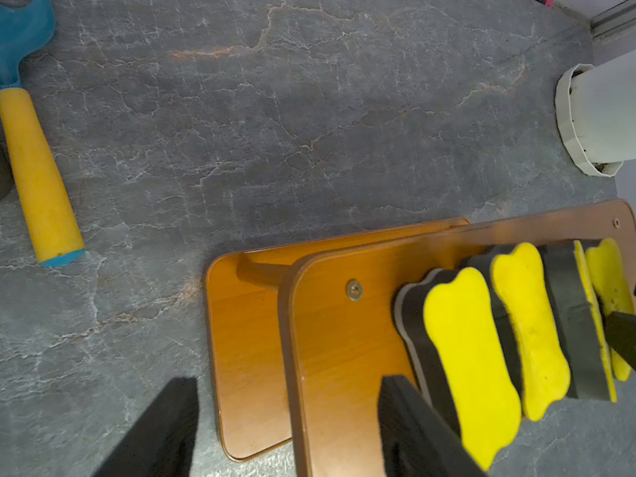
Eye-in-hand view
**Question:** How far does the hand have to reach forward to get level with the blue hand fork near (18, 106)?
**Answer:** Around 14.5 cm forward.

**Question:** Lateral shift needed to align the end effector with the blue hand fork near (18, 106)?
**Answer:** Estimate: 15.6 cm left.

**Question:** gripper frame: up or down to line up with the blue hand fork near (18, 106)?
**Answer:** Go up.

